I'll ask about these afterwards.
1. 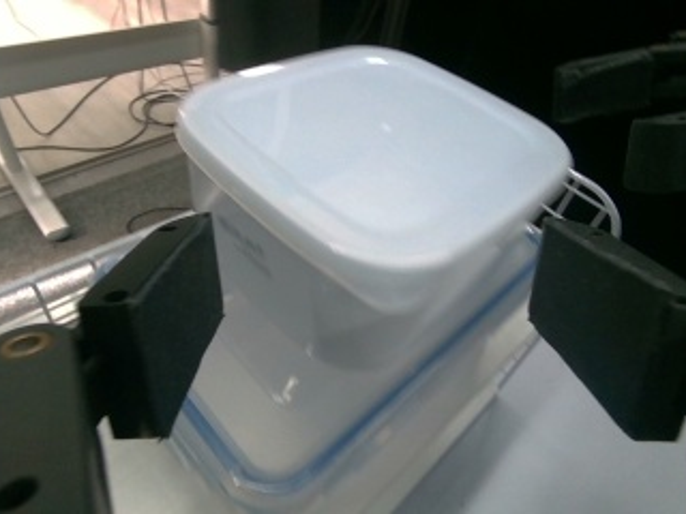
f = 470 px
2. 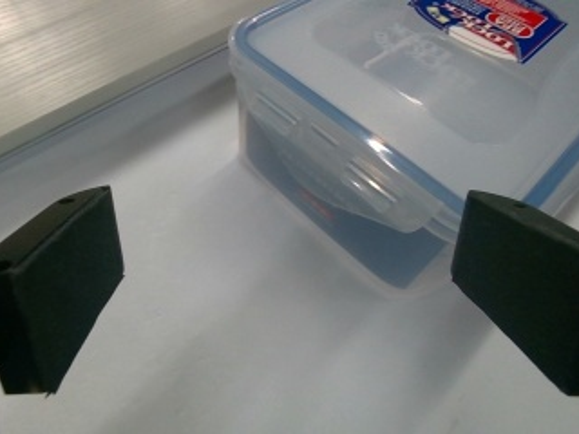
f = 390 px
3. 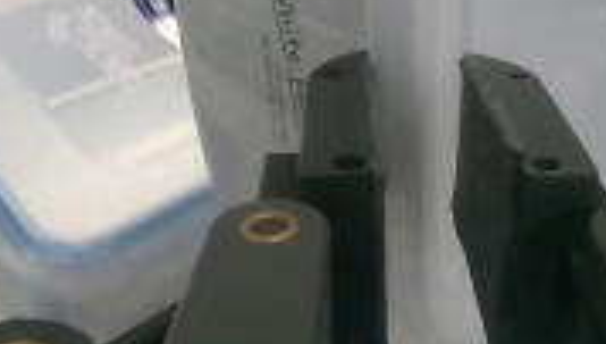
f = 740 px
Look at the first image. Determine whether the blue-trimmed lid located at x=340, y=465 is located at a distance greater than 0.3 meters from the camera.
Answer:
No.
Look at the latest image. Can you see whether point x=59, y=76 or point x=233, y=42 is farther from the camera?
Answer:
My answer is point x=59, y=76.
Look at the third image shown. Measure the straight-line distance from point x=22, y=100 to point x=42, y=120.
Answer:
approx 0.010 meters
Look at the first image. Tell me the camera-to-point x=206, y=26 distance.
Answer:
That's 1.640 meters.
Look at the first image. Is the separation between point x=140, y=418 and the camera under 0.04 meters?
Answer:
No.
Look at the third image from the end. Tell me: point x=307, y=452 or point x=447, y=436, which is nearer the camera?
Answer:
The closer one is point x=307, y=452.
